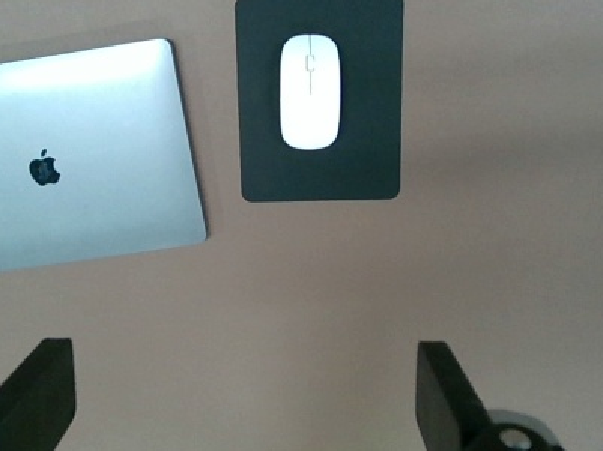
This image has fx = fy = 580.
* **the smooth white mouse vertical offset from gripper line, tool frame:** up by 0.116 m
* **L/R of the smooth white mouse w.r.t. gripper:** right
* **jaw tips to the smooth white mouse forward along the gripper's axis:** 0.410 m
